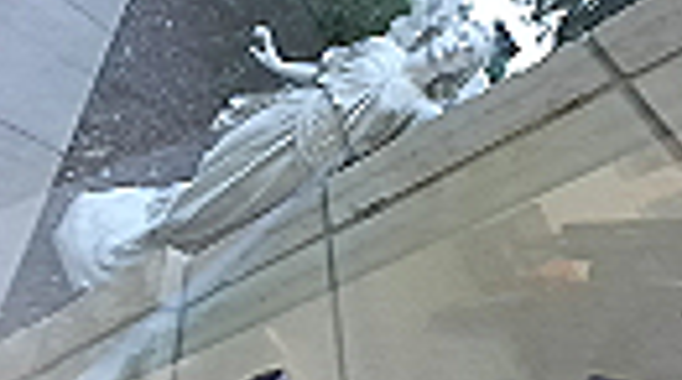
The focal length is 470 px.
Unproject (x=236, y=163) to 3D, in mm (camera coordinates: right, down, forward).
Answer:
(-237, -61, 1093)

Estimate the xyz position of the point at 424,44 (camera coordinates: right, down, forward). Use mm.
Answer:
(193, -339, 1065)

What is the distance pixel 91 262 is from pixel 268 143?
0.545 metres

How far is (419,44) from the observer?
107.1 cm

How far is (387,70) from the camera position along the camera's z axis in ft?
3.397

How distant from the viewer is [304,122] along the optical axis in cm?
101.0

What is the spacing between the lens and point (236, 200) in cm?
108.2

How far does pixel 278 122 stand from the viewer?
1.047 metres

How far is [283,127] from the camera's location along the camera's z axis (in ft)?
3.401

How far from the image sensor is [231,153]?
110.4 centimetres

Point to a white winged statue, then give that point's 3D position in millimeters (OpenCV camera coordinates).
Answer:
(314,137), at (-54, -111, 997)

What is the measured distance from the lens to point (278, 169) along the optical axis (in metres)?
1.036
